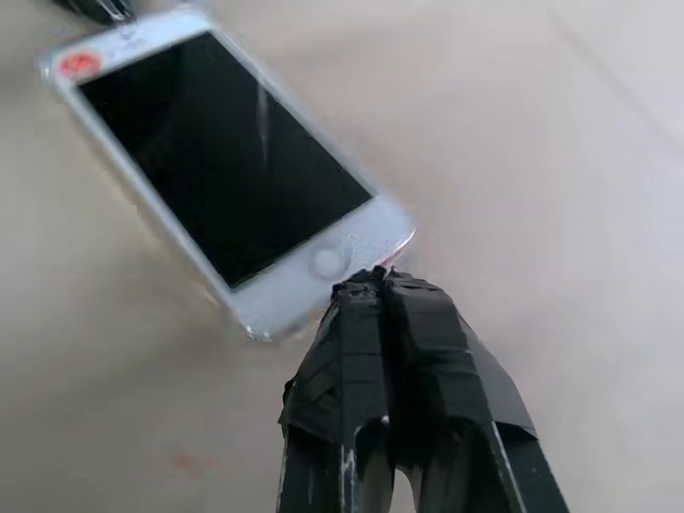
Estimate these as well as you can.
**Question:** Range to the spot at pixel (196, 305)? Reply in plain English.
**Answer:** The camera is 12cm from the spot at pixel (196, 305).

**Question:** Next, the distance between the spot at pixel (179, 235) and the spot at pixel (196, 305). Reply in plain English.
**Answer:** Close to 2cm.

**Question:** Which is nearer to the camera, would you say: the spot at pixel (102, 146) or the spot at pixel (398, 135)? Reply in plain English.
**Answer:** That would be the spot at pixel (102, 146).

**Question:** The spot at pixel (199, 346) — depth? Reply in plain English.
**Answer:** The depth is 11cm.

**Question:** Estimate the distance from the camera to the spot at pixel (308, 293). Reply in plain English.
**Answer:** I'd estimate 12cm.

**Question:** camera to the spot at pixel (179, 235) distance pls
Reply in plain English.
**Answer:** I'd estimate 12cm.

**Question:** For the log: distance between the spot at pixel (199, 346) and the spot at pixel (398, 135)? Reply in plain English.
**Answer:** Approximately 10cm.

**Question:** Quick one: depth of the spot at pixel (417, 324)? Reply in plain English.
**Answer:** It's roughly 7cm from the lens.

